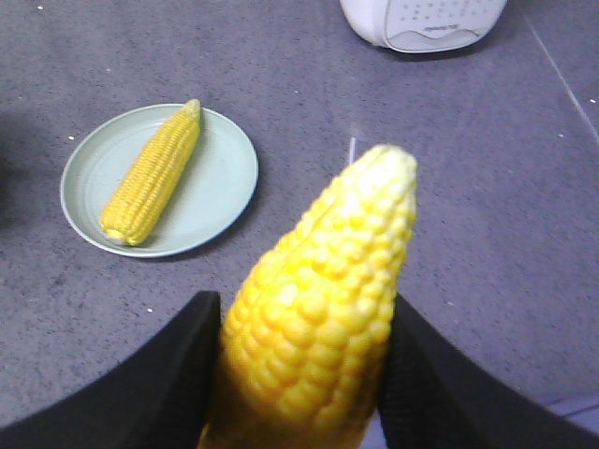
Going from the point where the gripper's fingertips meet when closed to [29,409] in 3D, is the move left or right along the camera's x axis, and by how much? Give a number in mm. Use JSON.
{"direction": "left", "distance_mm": 209}

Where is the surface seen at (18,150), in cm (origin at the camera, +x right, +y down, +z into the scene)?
(-30.7, -6.7, 51.4)

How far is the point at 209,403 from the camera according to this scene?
0.071 m

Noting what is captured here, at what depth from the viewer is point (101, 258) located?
438 millimetres

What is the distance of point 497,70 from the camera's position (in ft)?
1.978

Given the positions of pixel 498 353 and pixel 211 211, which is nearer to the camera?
pixel 498 353

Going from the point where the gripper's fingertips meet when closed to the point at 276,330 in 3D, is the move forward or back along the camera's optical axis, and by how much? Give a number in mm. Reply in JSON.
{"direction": "back", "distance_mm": 23}

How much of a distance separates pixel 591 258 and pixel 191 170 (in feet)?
1.351

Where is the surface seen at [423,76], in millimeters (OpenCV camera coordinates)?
(160, -173, 597)

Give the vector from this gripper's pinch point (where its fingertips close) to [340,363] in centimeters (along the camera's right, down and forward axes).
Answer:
(0.9, 0.2, -2.4)

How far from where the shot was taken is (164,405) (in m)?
0.068

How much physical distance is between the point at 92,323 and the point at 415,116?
16.20 inches

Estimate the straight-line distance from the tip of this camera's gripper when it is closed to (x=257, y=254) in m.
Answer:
0.339

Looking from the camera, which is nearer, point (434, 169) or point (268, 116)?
point (434, 169)

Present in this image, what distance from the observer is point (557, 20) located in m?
0.660

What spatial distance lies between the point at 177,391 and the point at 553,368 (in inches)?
16.41

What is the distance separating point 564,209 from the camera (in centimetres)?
48.5

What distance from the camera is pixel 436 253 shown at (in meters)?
0.457

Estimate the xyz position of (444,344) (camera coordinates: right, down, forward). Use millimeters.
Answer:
(28, 26, 91)

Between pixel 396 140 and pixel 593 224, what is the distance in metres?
0.218

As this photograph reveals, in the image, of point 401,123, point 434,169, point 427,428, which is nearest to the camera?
point 427,428

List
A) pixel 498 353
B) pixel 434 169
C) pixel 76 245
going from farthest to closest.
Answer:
pixel 434 169 → pixel 76 245 → pixel 498 353

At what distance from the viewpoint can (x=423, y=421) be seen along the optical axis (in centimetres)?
6.5

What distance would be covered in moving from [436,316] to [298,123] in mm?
270

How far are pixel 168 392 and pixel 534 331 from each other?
0.420m

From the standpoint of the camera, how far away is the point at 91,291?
0.421m

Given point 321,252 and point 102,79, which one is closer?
point 321,252
